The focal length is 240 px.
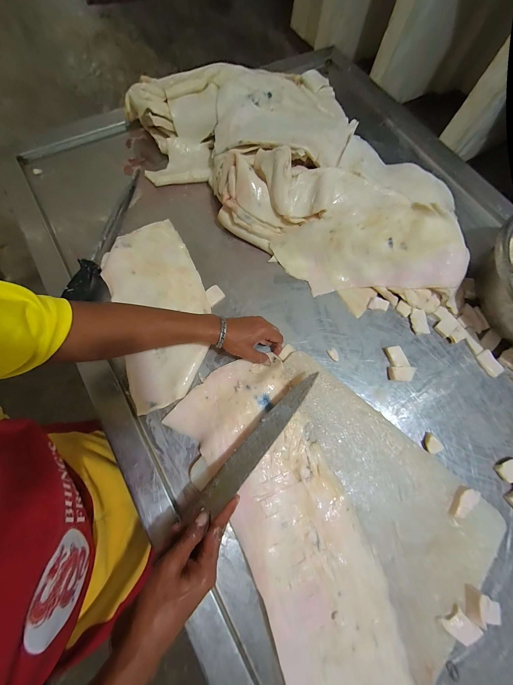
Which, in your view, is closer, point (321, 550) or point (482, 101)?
point (321, 550)

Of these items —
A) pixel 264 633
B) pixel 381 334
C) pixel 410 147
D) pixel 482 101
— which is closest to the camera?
pixel 264 633

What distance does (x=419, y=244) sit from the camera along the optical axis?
46.2 cm

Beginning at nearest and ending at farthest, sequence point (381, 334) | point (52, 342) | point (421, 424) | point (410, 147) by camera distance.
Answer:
point (52, 342), point (421, 424), point (381, 334), point (410, 147)

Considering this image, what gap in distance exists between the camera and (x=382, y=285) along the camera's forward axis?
0.502 m

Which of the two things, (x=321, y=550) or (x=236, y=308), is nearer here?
(x=321, y=550)

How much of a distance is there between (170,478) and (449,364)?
1.863 feet

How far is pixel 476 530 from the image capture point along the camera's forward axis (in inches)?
14.64

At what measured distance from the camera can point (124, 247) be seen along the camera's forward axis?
50.6 centimetres

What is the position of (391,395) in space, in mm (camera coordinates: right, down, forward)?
(258, 102, 455)

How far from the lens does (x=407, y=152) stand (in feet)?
2.152

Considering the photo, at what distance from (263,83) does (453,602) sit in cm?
101.9

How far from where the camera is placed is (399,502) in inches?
15.13

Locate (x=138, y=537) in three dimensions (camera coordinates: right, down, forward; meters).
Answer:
(-0.216, 0.358, 0.436)

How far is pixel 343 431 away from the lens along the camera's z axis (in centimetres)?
41.6

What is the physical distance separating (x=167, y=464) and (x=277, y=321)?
0.335 meters

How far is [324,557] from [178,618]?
0.210 m

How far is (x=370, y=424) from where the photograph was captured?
42.0cm

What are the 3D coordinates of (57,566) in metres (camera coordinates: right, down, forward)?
(-0.197, 0.221, 0.235)

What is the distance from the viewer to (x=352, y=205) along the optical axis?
456 millimetres

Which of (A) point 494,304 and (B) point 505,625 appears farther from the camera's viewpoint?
(A) point 494,304

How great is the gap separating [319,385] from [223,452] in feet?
0.669

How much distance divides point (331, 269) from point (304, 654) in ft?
2.036
